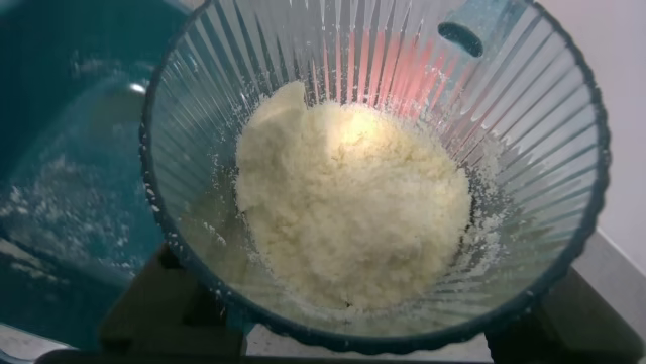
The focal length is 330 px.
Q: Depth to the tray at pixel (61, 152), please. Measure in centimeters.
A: Close to 23.1 centimeters.
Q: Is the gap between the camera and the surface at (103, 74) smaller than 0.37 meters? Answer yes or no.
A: yes
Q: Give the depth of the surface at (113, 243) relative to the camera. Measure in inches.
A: It's roughly 9.4 inches from the lens.
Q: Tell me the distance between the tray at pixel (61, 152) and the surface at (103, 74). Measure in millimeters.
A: ~64 millimeters
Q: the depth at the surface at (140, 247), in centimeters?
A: Looks like 24.6 centimeters.
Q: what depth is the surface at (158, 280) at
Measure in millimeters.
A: Close to 77 millimeters.
